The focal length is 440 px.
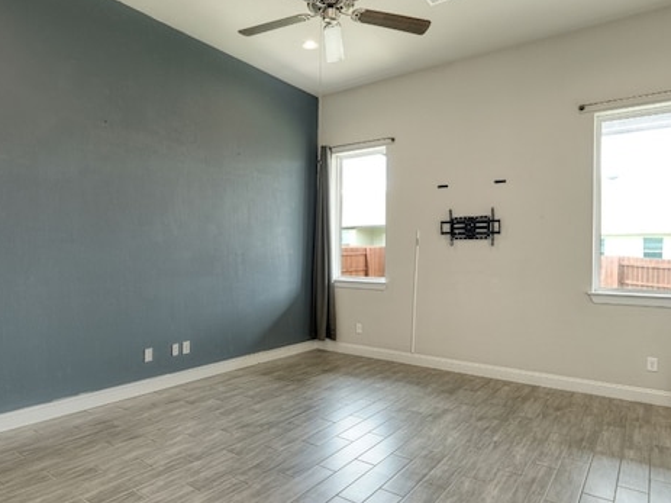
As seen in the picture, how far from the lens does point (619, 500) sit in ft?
7.86

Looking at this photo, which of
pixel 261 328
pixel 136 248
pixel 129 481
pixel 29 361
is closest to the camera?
pixel 129 481

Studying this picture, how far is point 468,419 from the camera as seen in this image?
3.52 m

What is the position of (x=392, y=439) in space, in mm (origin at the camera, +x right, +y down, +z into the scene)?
(389, 1317, 3103)

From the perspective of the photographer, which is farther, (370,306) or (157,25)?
(370,306)

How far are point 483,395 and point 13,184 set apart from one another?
4.27 metres

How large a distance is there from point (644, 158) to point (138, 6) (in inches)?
187

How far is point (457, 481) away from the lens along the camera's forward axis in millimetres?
2542

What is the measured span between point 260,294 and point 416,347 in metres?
1.95

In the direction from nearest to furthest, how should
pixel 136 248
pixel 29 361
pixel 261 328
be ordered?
pixel 29 361
pixel 136 248
pixel 261 328

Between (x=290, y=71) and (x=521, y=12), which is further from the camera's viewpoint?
(x=290, y=71)

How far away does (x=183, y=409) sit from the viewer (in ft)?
11.8

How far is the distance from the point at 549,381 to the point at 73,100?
16.4ft

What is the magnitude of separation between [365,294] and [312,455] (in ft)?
9.94

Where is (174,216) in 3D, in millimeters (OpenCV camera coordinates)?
(-1590, -341, 4298)

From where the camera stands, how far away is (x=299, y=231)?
19.2ft

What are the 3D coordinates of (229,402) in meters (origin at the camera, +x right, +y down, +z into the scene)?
(-0.93, 1.31, 3.80)

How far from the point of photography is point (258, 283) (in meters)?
5.24

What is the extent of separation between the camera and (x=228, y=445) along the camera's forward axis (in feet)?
9.62

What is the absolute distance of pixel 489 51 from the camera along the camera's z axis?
4813 millimetres

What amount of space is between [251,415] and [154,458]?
0.91 m

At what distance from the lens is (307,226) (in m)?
5.98

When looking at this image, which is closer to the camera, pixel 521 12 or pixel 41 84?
pixel 41 84
